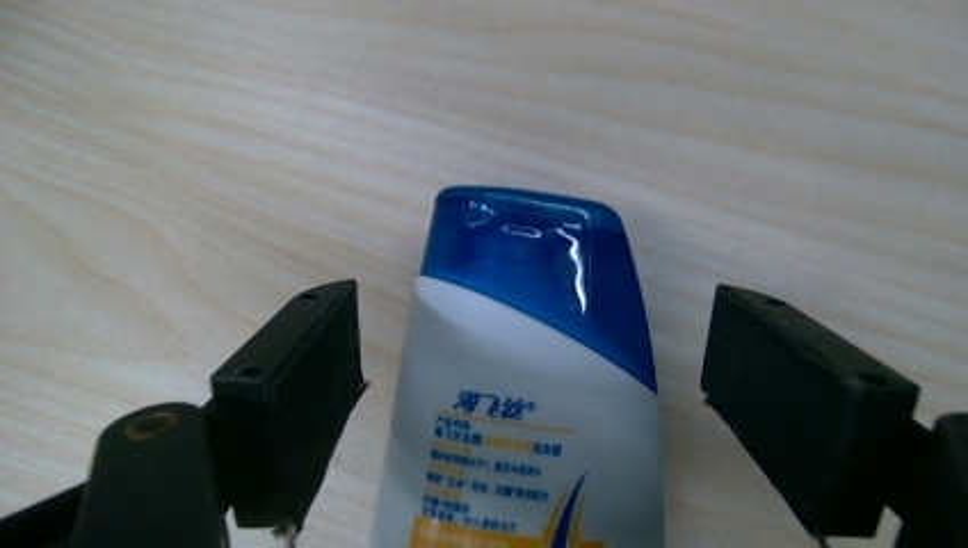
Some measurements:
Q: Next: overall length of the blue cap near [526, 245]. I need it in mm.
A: 48 mm
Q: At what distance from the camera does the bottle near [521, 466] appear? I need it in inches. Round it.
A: 3 in
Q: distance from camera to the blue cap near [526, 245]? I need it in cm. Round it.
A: 10 cm
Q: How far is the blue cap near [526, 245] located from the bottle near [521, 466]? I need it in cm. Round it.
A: 4 cm
